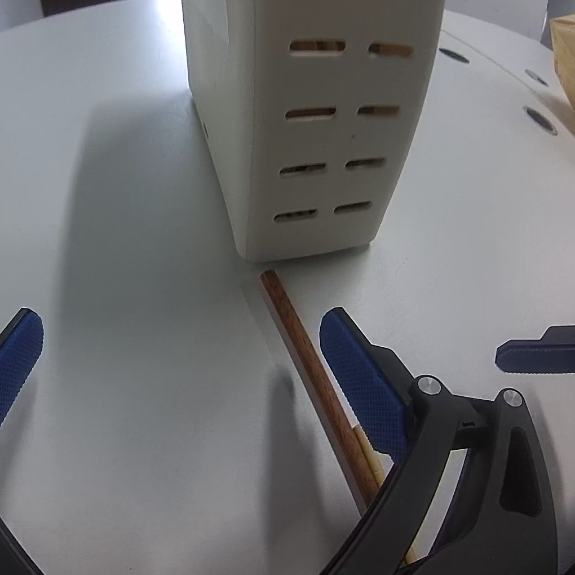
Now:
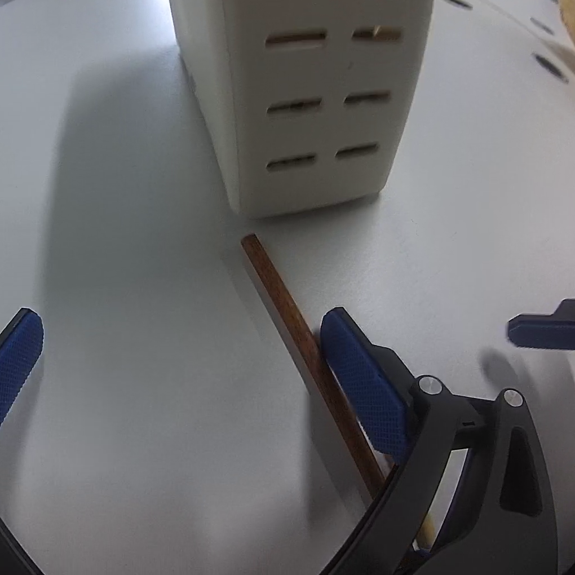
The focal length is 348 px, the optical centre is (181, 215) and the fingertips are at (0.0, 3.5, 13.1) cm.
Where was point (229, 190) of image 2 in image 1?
[237, 236]
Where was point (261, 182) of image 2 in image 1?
[267, 231]
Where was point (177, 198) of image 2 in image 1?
[188, 239]
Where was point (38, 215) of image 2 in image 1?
[54, 241]
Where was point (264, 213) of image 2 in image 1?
[268, 258]
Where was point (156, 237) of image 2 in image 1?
[168, 273]
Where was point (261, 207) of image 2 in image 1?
[265, 253]
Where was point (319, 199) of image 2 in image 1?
[316, 248]
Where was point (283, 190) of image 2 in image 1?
[286, 238]
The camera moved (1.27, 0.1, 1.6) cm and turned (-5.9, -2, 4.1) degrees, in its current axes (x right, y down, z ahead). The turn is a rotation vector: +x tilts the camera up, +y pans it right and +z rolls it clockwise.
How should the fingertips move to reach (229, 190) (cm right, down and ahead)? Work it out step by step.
Same point in image 1: (237, 236)
Lens distortion: small
With the camera's turn undone = (237, 236) rotated by (5.9, 2, -4.1) degrees = (250, 196)
Disparity in x = 250 − 229 = 21 px
Pixels from centre = 250 − 181 = 69 px
Depth = (focal length × move right − pixels from centre × move ahead) ÷ disparity = (348 × 1.27 − 69 × 1.6) ÷ 21 = (441.96 − 110.4) ÷ 21 = 331.56 ÷ 21 = 15.8 cm
Right of the camera = (x − centre x) × depth ÷ focal length = (229 − 181) × 15.8 ÷ 348 = 2.2 cm
Down from the camera = (y − centre y) × depth ÷ focal length = (190 − 215) × 15.8 ÷ 348 = -1.1 cm
From the fingertips = (right, down, depth) − fingertips = (2.2, -1.1, 15.8) − (0.0, 3.5, 13.1) = (2.2, -4.6, 2.7) cm
Between the fingers? no
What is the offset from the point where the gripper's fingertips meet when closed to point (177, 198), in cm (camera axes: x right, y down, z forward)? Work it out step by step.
Same point in image 1: (188, 239)
Lens distortion: small
With the camera's turn undone = (188, 239) rotated by (5.9, 2, -4.1) degrees = (201, 202)
Disparity in x = 201 − 177 = 24 px
Pixels from centre = 201 − 181 = 20 px
Depth = (focal length × move right − pixels from centre × move ahead) ÷ disparity = (348 × 1.27 − 20 × 1.6) ÷ 24 = (441.96 − 32) ÷ 24 = 409.96 ÷ 24 = 17.1 cm
Right of the camera = (x − centre x) × depth ÷ focal length = (177 − 181) × 17.1 ÷ 348 = -0.2 cm
Down from the camera = (y − centre y) × depth ÷ focal length = (198 − 215) × 17.1 ÷ 348 = -0.8 cm
From the fingertips = (right, down, depth) − fingertips = (-0.2, -0.8, 17.1) − (0.0, 3.5, 13.1) = (-0.2, -4.3, 4.0) cm
Between the fingers? no
